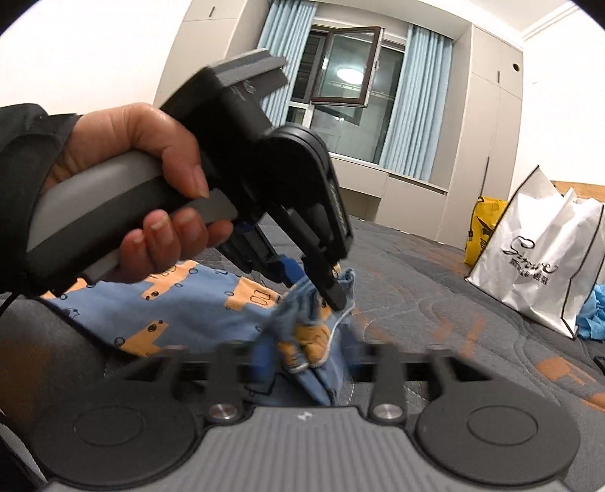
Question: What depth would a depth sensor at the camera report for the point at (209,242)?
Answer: 14.8 centimetres

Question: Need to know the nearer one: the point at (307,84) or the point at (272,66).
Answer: The point at (272,66)

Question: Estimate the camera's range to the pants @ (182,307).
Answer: 22.2 centimetres

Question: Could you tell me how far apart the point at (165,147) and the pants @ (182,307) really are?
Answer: 15.0 centimetres

